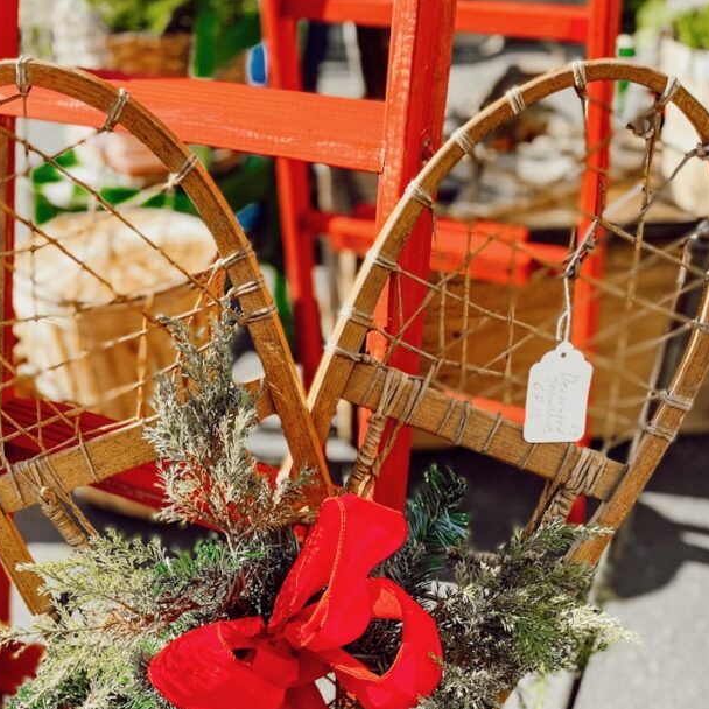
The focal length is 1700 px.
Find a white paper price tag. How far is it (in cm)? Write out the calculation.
Position in the image: (557, 395)
Edge pixels: (546, 442), (569, 342)
Apparent size = √((569 − 546)² + (442 − 342)²) = 103 px
True size ≈ 7.7 cm
Depth = focal length × true size / apparent size = 1700 × 7.7 / 103 = 127.1 cm
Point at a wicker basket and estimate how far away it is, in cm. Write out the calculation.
Position in the image: (114, 316)
Edge pixels: (37, 392), (190, 218)
Apparent size = √((190 − 37)² + (392 − 218)²) = 232 px
True size ≈ 32.1 cm
Depth = focal length × true size / apparent size = 1700 × 32.1 / 232 = 235.2 cm
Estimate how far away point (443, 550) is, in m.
1.305
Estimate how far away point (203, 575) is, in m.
1.228
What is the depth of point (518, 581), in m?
1.258
